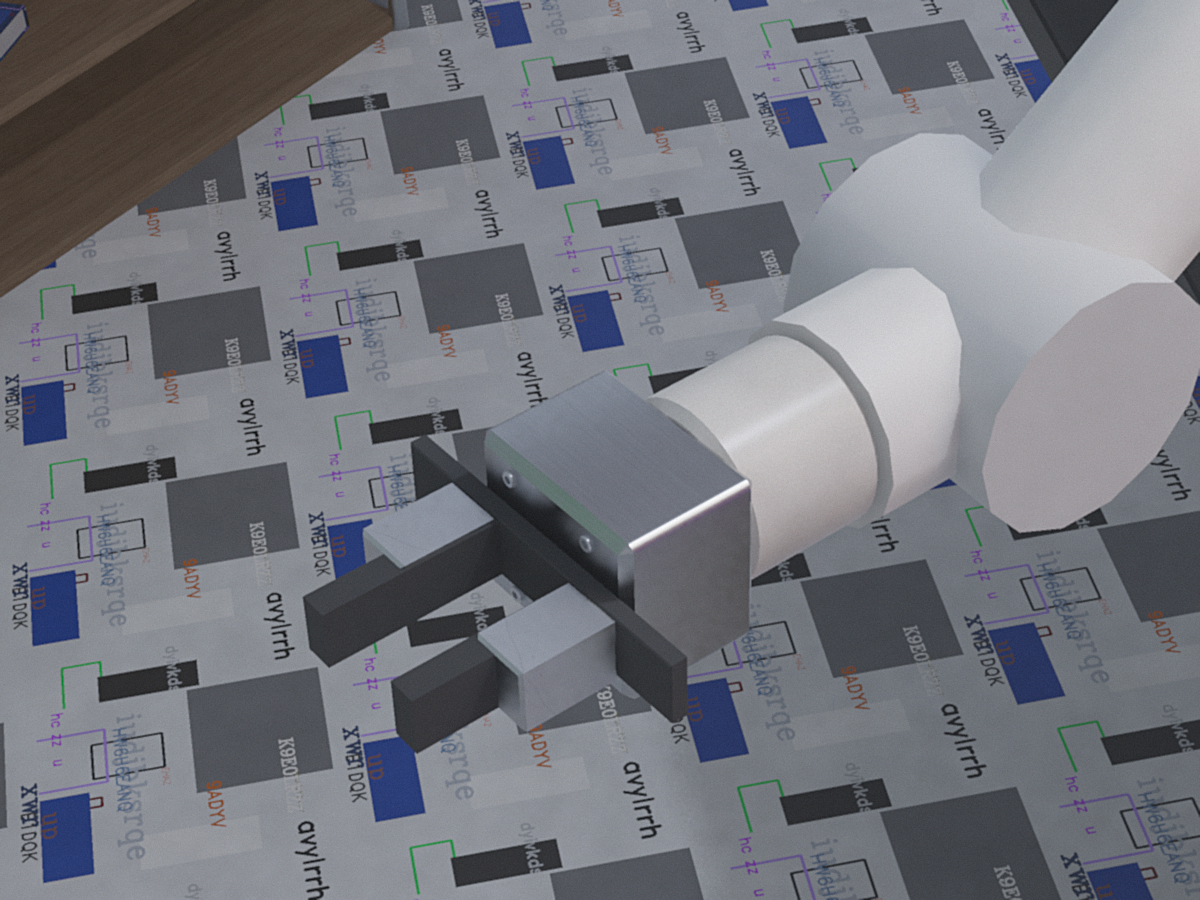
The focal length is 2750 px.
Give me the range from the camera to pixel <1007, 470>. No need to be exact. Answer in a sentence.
The estimated depth of pixel <1007, 470> from the camera is 0.8 metres.
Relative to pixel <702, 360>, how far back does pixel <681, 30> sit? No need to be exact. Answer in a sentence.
Depth-wise, pixel <681, 30> exceeds pixel <702, 360> by 0.4 metres.
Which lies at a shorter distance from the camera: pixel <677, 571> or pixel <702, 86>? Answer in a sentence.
In this photo, of pixel <677, 571> and pixel <702, 86>, the one closer to the camera is pixel <677, 571>.
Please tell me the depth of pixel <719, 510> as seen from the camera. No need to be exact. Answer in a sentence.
From the lens, pixel <719, 510> is about 0.7 metres away.
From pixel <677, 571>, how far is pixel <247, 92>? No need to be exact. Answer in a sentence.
Pixel <677, 571> and pixel <247, 92> sit about 2.0 metres from each other.
